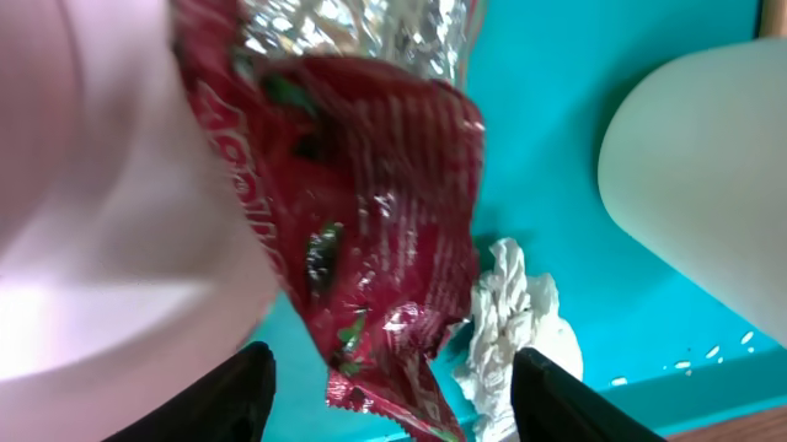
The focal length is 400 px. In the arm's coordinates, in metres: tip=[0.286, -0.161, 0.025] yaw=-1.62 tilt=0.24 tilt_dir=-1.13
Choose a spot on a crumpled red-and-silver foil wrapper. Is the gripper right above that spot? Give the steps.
Crumpled red-and-silver foil wrapper: pixel (368, 210)
Spot straight below the gripper: (390, 363)
Gap right in the picture ≈ -0.006 m
Gap up in the picture ≈ 0.041 m
Picture right, in the arm's axes = (cos(yaw), sin(yaw)) = (cos(-1.62), sin(-1.62)) = (-0.049, -0.999)
Picture up, in the arm's axes = (-sin(yaw), cos(yaw)) = (0.999, -0.049)
Move = gap right × picture right + gap up × picture up = -0.006 × (-0.049, -0.999) + 0.041 × (0.999, -0.049) = (0.041, 0.004) m
Goal = tip + move = (0.286, -0.161) + (0.041, 0.004) = (0.327, -0.157) m
Length of the move = √(0.041² + 0.004²) = 0.041 m
Lined up (within 0.02 m)? 0.041 ≥ 0.02, so no
